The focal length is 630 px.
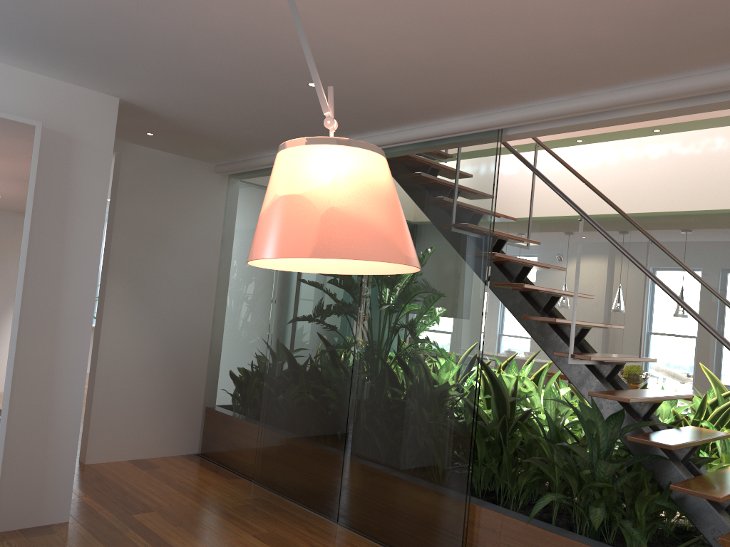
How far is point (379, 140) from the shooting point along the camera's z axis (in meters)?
3.73

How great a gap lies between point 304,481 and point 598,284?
9.76ft

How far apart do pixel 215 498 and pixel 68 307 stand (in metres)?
1.55

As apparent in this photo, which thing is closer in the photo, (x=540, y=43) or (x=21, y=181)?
(x=540, y=43)

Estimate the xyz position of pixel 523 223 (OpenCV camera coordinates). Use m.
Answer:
(1.50, -0.47, 5.96)

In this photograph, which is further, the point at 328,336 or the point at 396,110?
the point at 328,336

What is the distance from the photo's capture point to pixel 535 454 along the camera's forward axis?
10.7 ft

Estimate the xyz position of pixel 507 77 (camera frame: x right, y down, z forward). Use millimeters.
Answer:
(606, -836, 2692)

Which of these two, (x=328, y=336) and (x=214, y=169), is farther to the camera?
(x=214, y=169)

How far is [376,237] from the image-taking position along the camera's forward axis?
115cm

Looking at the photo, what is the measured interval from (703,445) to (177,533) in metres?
3.07

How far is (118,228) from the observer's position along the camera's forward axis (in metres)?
4.62

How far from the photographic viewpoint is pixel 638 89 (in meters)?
2.61

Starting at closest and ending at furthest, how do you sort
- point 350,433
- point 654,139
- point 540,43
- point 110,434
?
point 540,43
point 350,433
point 110,434
point 654,139

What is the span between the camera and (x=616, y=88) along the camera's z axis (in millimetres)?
2701

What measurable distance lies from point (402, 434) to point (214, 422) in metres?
2.07

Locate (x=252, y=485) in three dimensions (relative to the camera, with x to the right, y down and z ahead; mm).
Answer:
(-787, 1477, 4404)

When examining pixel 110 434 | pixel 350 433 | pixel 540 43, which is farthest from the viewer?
pixel 110 434

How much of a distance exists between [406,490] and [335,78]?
7.11 feet

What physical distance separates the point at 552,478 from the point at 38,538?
8.45ft

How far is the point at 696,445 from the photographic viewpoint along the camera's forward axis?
296cm

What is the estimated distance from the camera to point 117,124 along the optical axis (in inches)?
164

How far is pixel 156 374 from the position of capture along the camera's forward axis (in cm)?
486
